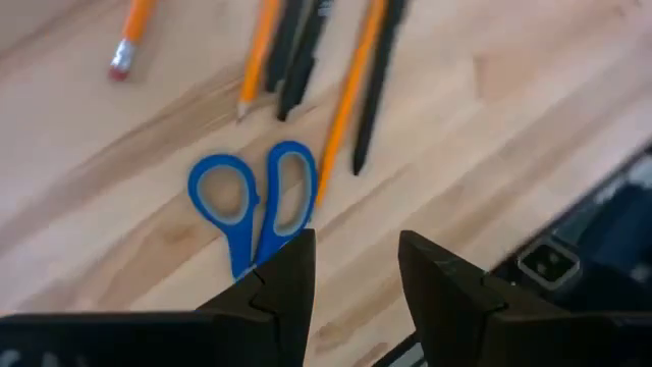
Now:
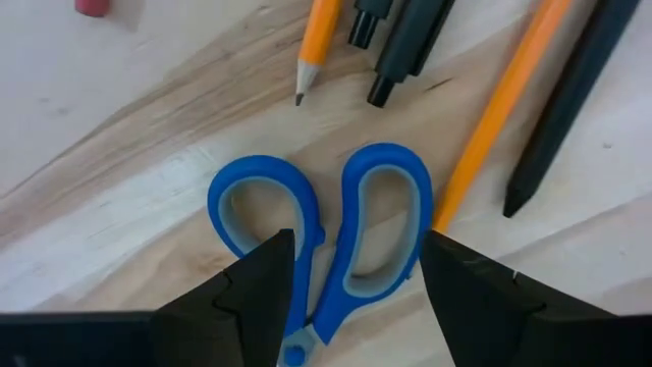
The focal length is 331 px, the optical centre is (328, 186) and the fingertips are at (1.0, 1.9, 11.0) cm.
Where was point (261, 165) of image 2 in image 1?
[223, 158]
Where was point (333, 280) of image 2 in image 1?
[267, 227]
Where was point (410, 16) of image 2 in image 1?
[293, 78]
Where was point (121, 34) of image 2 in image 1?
[133, 89]
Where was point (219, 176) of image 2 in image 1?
[195, 168]
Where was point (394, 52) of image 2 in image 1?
[288, 94]
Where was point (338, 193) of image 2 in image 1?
[264, 172]
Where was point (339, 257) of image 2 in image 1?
[269, 213]
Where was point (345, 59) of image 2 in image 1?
[263, 98]
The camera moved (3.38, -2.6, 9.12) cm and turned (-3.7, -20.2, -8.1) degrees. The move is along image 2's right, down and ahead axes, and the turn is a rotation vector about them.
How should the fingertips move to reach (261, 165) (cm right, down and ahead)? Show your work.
Same point in image 1: (223, 158)
Lens distortion: small
Without the rotation = (223, 158) rotated by (3.7, 20.2, 8.1) degrees = (349, 132)
Parallax in x = 349 - 261 = 88 px
Pixels from centre = 349 - 328 = 21 px
Depth = (focal length * move right - pixels from centre * move ahead) / parallax = (331 * 3.38 - 21 * 9.12) / 88 = (1118.78 - 191.52) / 88 = 927.26 / 88 = 10.5 cm
Right of the camera = (x - centre x) * depth / focal length = (261 - 328) * 10.5 / 331 = -2.1 cm
Down from the camera = (y - centre y) * depth / focal length = (165 - 186) * 10.5 / 331 = -0.7 cm
From the fingertips = (right, down, depth) - fingertips = (-2.1, -0.7, 10.5) - (1.0, 1.9, 11.0) = (-3.1, -2.6, -0.5) cm
If I closed now, would that point be between the fingertips? no
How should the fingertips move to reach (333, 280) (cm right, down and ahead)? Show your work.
Same point in image 1: (267, 227)
Lens distortion: small
Without the rotation = (267, 227) rotated by (3.7, 20.2, 8.1) degrees = (381, 205)
Parallax in y = 205 - 280 = -75 px
Pixels from centre = 205 - 186 = 19 px
Depth = (focal length * move down - pixels from centre * move ahead) / parallax = (331 * (-2.6) - 19 * 9.12) / (-75) = (-860.6 - 173.28) / (-75) = -1033.88 / (-75) = 13.8 cm
Right of the camera = (x - centre x) * depth / focal length = (333 - 328) * 13.8 / 331 = 0.2 cm
Down from the camera = (y - centre y) * depth / focal length = (280 - 186) * 13.8 / 331 = 3.9 cm
From the fingertips = (right, down, depth) - fingertips = (0.2, 3.9, 13.8) - (1.0, 1.9, 11.0) = (-0.8, 2.0, 2.8) cm
If I closed now, would that point be between the fingertips? no
